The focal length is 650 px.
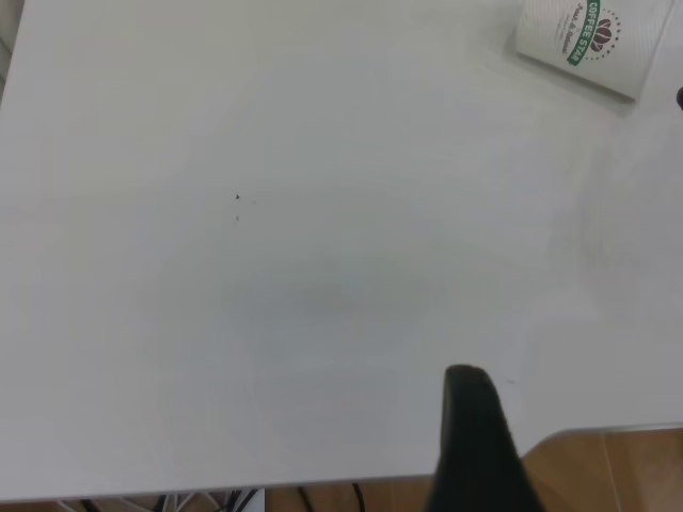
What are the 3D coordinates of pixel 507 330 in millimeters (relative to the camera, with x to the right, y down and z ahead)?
(122, 51, 503)

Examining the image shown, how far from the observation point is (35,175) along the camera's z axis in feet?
1.865

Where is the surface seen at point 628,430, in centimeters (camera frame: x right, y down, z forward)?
(20.0, 12.0, 47.4)

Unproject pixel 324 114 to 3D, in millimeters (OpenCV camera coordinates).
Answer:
(-22, -135, 591)

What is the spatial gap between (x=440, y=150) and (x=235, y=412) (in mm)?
280

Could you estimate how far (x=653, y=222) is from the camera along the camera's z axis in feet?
1.769

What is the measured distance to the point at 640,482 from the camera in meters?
1.348

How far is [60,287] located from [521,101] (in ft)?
1.392

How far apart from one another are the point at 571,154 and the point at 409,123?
0.143 meters

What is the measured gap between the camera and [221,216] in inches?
21.60

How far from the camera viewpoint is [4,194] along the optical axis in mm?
561

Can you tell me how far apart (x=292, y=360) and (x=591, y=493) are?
107.5 cm

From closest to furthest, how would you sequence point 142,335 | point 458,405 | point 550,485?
1. point 458,405
2. point 142,335
3. point 550,485

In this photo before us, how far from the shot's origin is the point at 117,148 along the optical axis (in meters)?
0.579

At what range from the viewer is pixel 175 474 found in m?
0.462

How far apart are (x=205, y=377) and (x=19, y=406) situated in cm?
13.5

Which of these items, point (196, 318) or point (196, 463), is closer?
point (196, 463)

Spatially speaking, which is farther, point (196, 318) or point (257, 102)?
point (257, 102)

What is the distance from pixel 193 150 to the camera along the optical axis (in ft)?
1.891

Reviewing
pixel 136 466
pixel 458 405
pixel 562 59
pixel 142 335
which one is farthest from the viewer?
pixel 562 59

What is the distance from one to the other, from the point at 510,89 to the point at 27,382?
47.2 centimetres

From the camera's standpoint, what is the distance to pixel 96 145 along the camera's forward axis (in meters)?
0.580

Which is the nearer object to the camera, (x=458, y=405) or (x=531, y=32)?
(x=458, y=405)
